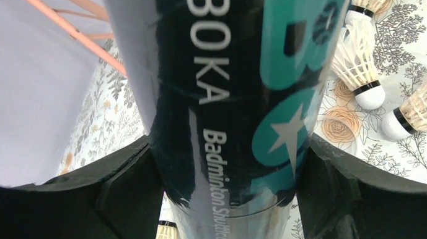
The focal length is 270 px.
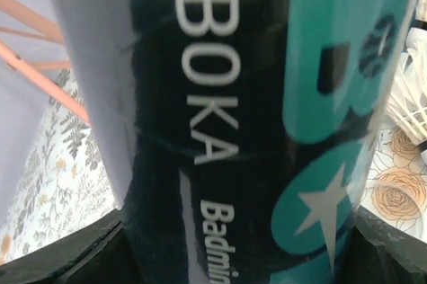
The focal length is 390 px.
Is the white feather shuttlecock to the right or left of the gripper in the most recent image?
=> right
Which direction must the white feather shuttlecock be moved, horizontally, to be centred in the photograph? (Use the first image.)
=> left
